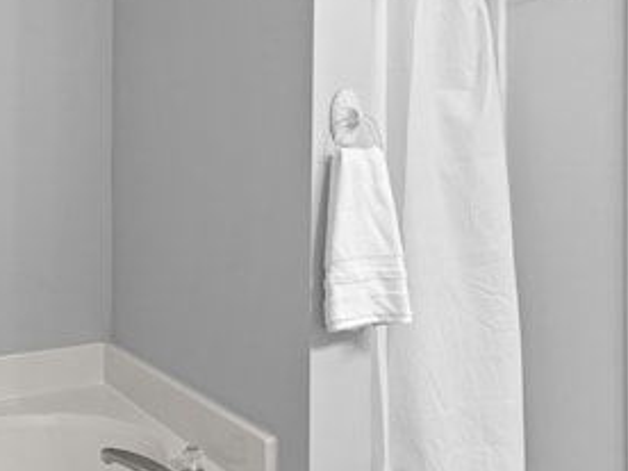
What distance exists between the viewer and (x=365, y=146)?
142 cm

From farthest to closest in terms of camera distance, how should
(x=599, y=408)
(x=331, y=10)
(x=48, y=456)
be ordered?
(x=599, y=408) > (x=48, y=456) > (x=331, y=10)

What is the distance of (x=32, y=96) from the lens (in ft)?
6.10

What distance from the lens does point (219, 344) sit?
1649 mm

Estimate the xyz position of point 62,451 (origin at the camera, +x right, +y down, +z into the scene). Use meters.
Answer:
(-0.68, 0.58, 1.75)

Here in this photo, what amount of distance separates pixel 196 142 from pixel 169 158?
0.47 ft

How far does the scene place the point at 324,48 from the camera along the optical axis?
52.5 inches

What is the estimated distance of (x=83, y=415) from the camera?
70.3 inches

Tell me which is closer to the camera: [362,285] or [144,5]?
[362,285]

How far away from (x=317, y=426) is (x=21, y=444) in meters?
0.86

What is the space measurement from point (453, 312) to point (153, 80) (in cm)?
110

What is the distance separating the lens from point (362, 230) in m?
1.38

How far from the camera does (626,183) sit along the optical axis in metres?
1.96

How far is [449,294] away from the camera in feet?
6.81

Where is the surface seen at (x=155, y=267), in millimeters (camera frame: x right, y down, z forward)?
(-459, 92, 1870)

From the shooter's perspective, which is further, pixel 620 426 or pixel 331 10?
pixel 620 426

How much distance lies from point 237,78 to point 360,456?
0.87m

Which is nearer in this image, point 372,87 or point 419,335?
point 372,87

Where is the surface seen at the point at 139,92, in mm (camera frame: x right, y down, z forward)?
(-519, -427, 1881)

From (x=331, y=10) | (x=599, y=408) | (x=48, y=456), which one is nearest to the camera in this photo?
(x=331, y=10)

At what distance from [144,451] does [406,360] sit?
2.61 feet

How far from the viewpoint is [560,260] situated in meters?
2.13

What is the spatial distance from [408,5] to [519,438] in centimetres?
128
